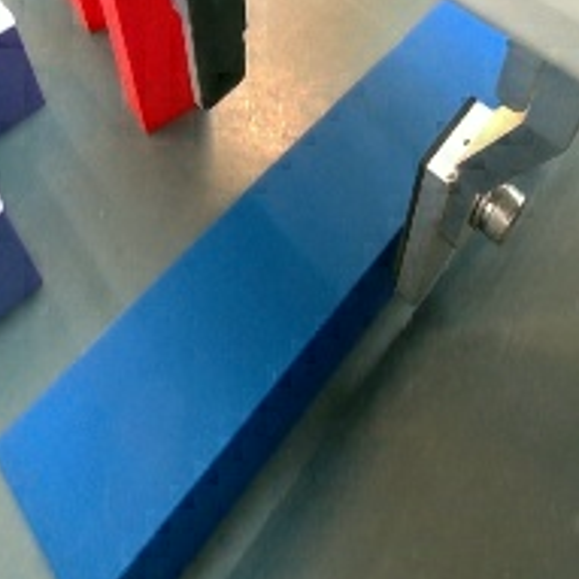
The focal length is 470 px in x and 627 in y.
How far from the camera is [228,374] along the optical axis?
111 mm

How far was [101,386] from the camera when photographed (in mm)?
109

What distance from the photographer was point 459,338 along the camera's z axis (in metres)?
0.125

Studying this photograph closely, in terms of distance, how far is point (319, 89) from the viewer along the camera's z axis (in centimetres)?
20.3

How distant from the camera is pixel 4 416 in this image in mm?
144

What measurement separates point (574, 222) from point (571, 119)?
0.052 metres

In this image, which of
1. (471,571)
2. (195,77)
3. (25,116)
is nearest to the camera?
(471,571)

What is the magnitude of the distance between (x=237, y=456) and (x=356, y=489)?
0.028 m

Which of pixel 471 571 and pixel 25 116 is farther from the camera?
pixel 25 116

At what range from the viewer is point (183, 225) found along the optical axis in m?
0.173

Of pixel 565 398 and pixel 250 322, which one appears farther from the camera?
pixel 250 322

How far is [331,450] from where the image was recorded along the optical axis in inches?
5.08

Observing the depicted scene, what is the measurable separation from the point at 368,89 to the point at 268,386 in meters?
0.082

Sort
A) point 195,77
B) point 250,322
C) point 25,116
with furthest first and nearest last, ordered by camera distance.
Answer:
1. point 25,116
2. point 195,77
3. point 250,322

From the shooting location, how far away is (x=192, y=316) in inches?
4.60

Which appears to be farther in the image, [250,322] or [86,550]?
[250,322]

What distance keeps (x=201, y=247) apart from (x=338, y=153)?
1.79 inches

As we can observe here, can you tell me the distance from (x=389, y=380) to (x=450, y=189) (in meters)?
0.043

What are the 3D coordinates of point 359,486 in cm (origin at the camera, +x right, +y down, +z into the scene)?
(1.6, 3.4, 10.9)

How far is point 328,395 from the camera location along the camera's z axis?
146 mm

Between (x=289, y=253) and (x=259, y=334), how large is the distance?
0.020 m

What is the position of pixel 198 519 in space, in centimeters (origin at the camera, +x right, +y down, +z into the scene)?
(-2.2, 4.1, 11.3)

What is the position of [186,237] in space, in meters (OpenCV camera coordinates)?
(-0.037, -0.014, 0.171)
